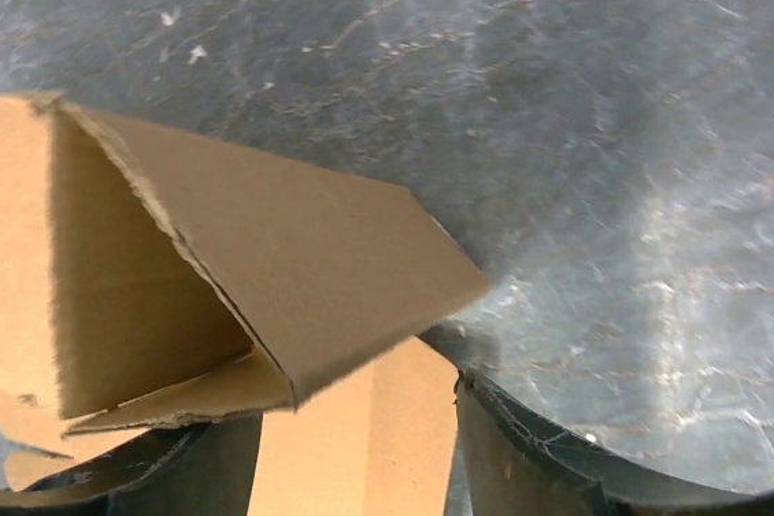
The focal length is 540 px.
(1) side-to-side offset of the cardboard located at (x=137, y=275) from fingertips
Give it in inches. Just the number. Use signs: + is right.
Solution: -1.7
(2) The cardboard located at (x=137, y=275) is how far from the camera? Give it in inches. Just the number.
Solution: 4.3
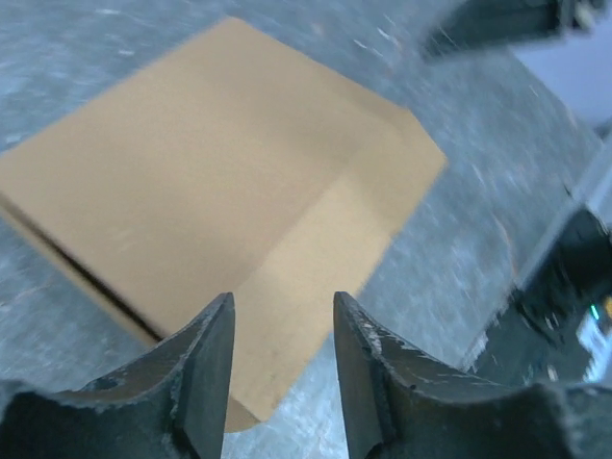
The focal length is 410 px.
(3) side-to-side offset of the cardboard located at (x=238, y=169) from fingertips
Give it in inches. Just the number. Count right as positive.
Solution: -1.1
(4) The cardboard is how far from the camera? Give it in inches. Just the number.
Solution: 10.9
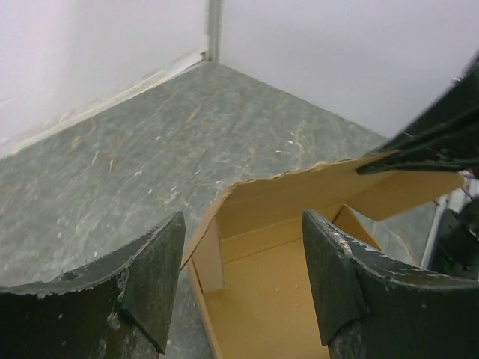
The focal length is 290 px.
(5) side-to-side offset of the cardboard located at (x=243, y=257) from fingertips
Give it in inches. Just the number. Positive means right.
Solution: 0.1
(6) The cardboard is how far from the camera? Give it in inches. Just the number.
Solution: 17.3
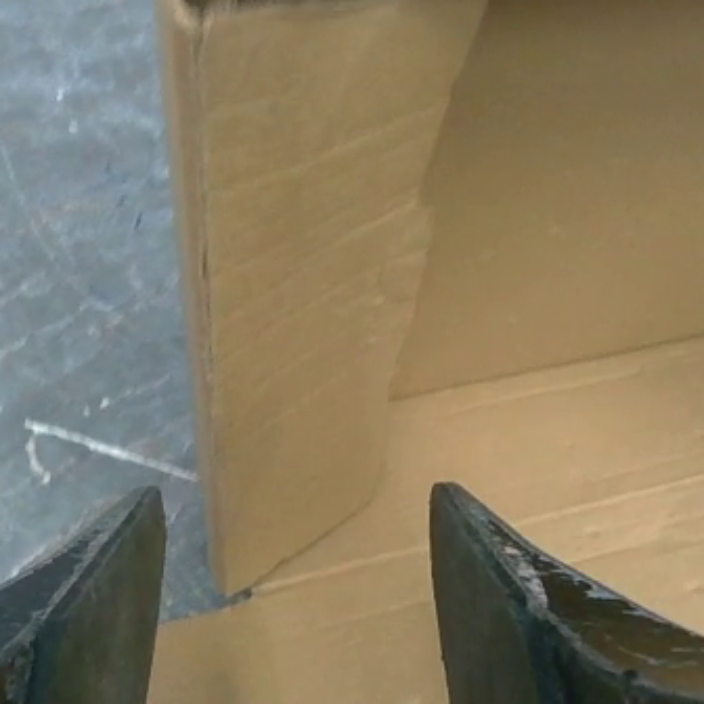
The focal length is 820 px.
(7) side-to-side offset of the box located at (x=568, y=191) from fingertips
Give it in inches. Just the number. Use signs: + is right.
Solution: 2.9
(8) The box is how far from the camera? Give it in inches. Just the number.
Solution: 8.5
